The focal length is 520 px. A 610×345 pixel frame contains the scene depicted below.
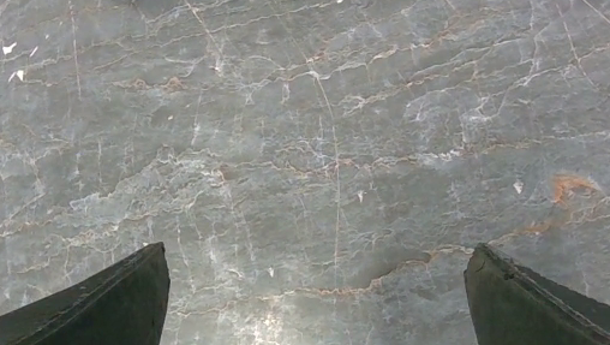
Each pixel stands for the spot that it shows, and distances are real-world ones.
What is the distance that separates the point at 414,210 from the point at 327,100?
7.5 cm

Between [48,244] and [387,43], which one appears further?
[48,244]

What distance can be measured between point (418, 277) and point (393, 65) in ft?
0.355

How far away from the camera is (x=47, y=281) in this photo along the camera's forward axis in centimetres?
29.1

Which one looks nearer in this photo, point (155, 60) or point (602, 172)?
point (602, 172)

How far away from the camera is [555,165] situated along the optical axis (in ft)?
0.755

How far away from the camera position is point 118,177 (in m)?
0.298

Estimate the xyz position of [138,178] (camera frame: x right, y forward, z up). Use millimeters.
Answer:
(-93, 294, -4)

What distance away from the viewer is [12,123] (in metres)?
0.334

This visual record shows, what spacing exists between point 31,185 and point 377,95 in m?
0.212

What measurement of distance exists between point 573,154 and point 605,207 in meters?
0.027

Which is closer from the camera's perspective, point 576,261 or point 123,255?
point 576,261

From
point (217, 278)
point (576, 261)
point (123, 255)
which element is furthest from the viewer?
point (123, 255)

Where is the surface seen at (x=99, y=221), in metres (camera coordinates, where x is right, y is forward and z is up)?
(-0.115, 0.293, -0.028)

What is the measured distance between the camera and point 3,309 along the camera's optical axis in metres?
0.295

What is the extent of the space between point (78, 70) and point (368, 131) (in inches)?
7.51

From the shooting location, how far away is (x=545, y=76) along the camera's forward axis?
24.3cm

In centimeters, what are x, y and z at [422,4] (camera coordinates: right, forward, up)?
(6.2, 27.4, 8.8)

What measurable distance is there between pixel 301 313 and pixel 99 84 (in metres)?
0.189

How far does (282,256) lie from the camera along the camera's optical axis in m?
0.255

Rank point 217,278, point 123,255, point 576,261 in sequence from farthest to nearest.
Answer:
point 123,255
point 217,278
point 576,261

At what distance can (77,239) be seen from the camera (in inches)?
11.57

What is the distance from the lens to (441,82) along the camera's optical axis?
0.845 feet
